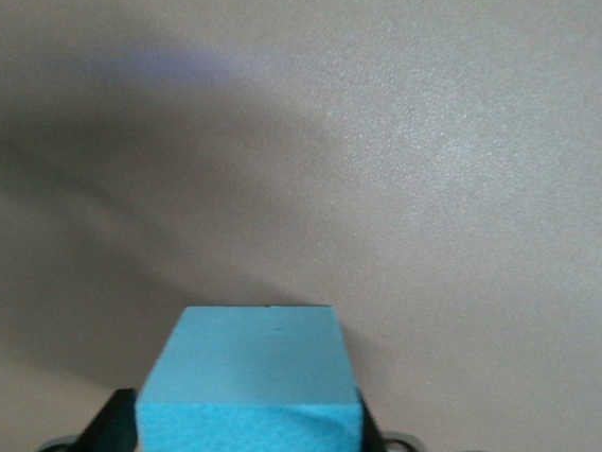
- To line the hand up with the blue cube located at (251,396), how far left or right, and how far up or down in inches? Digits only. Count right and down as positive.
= (0.3, -1.1)
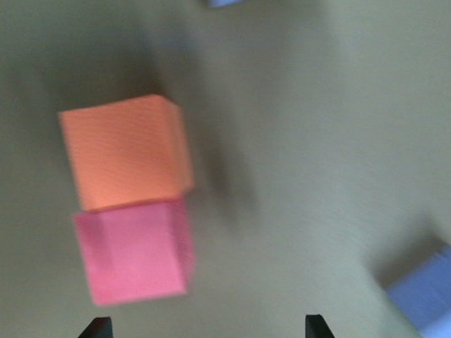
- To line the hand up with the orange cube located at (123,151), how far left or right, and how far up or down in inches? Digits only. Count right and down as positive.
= (-2.0, -3.3)
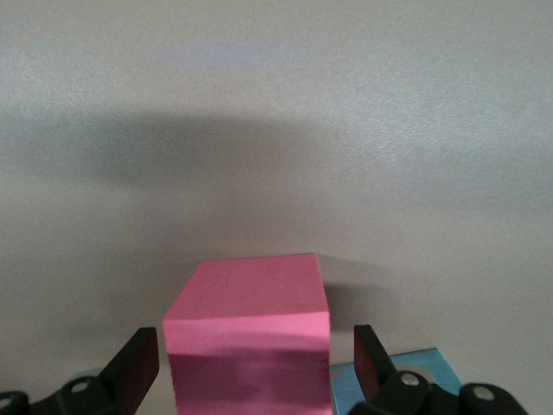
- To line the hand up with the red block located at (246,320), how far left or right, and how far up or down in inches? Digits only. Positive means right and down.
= (0.0, -1.0)
